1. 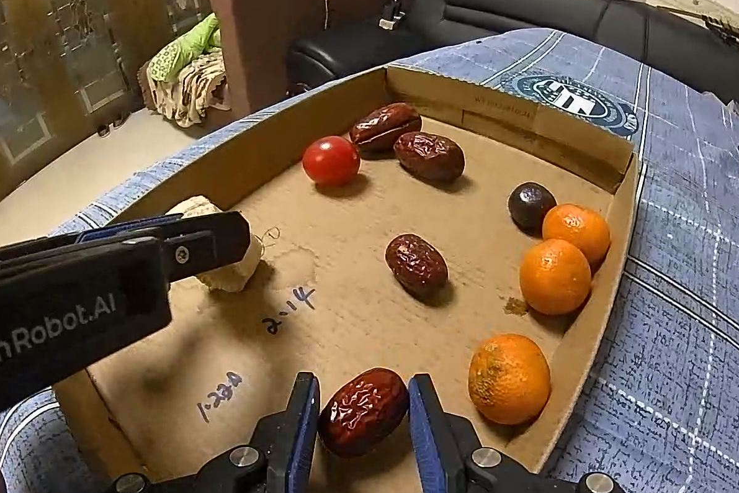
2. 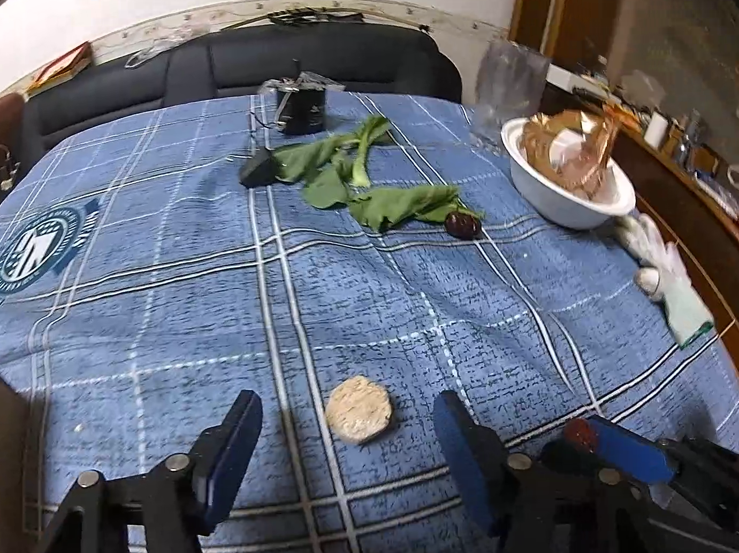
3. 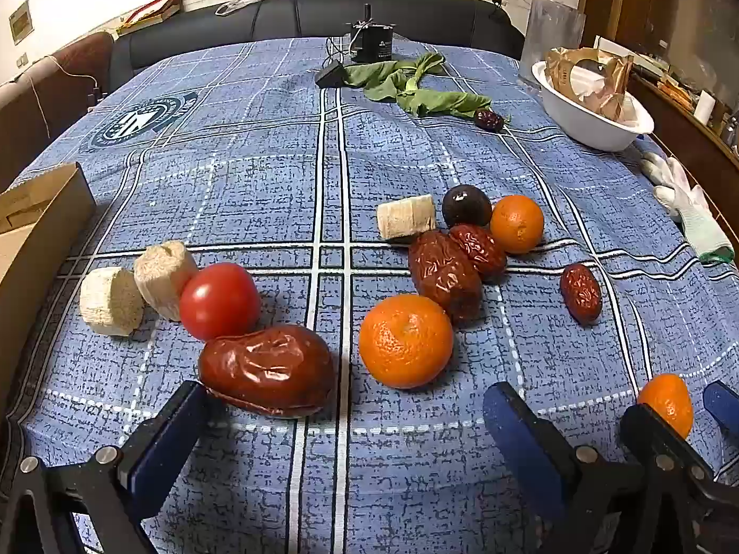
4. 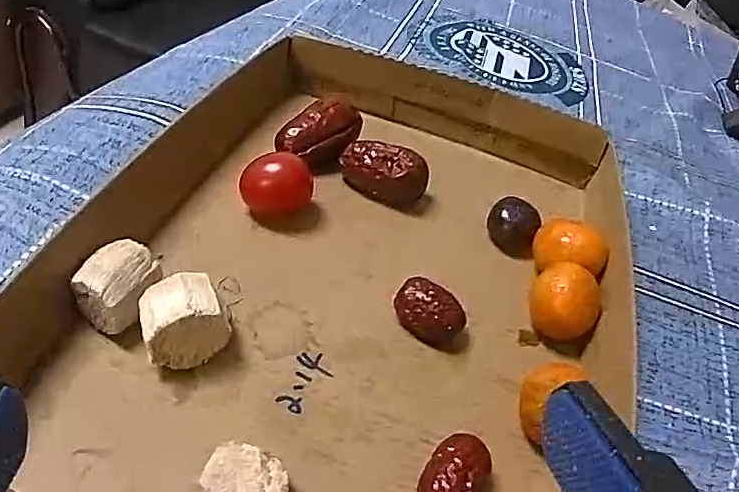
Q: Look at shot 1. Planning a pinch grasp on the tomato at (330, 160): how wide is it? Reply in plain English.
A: Edge to edge, the tomato at (330, 160) spans 0.032 meters.
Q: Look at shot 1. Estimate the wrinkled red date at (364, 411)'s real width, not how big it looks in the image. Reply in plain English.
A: The width of the wrinkled red date at (364, 411) is 0.021 meters.
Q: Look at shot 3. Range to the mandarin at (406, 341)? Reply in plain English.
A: The mandarin at (406, 341) has a depth from the camera of 0.101 meters.
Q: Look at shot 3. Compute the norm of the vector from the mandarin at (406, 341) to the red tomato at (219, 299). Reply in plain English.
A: The segment joining the mandarin at (406, 341) and the red tomato at (219, 299) has a length of 0.066 meters.
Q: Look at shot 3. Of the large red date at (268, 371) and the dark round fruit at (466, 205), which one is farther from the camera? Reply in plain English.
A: Of the dark round fruit at (466, 205) and the large red date at (268, 371), the camera is farther from the dark round fruit.
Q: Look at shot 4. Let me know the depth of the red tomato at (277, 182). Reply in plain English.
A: The estimated depth of the red tomato at (277, 182) from the camera is 0.268 meters.
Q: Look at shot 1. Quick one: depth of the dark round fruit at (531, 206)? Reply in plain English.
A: The distance from the camera to the dark round fruit at (531, 206) comes out to 0.182 meters.
